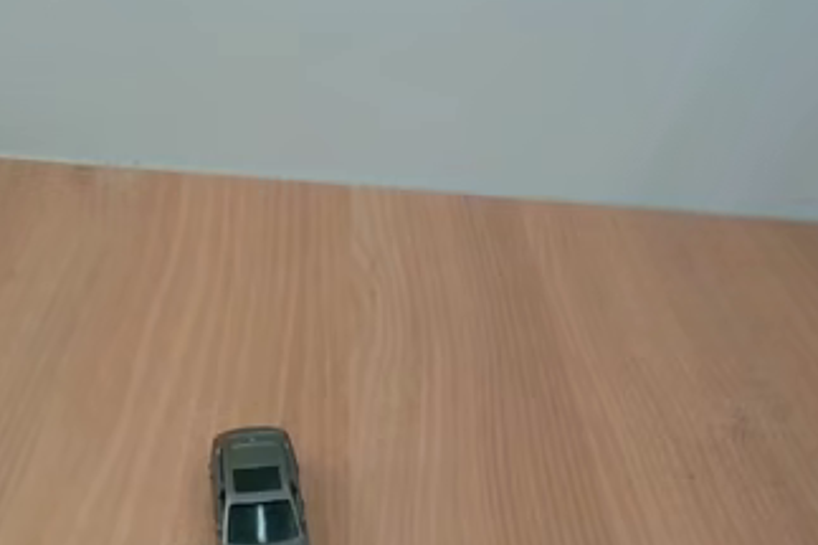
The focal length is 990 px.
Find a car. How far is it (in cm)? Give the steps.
Location: (262, 525)
Edges: (216, 530), (306, 517)
Span in pixels = sqrt((306 - 216)**2 + (530 - 517)**2) = 91 px
Actual span ~ 2.6 cm
Distance from the camera = focal length * actual span / span in pixels = 990 * 2.6 / 91 = 28.3 cm
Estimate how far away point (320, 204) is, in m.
0.466
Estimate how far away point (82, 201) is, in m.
0.453
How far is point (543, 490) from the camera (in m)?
0.320
